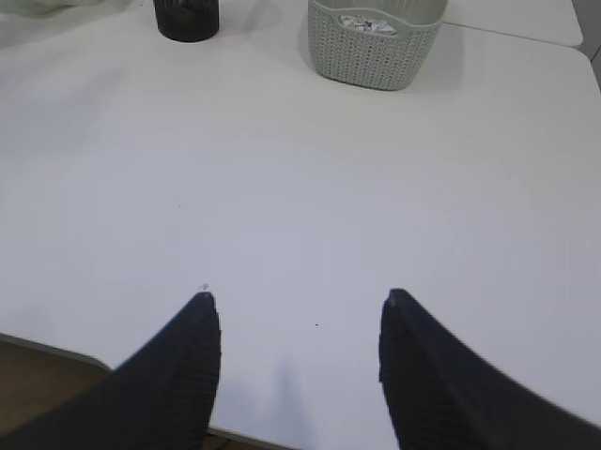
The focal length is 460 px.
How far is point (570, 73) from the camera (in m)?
0.608
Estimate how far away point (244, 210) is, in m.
0.421
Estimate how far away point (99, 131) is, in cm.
46.9
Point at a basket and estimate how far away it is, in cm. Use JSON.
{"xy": [372, 60], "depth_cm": 51.4}
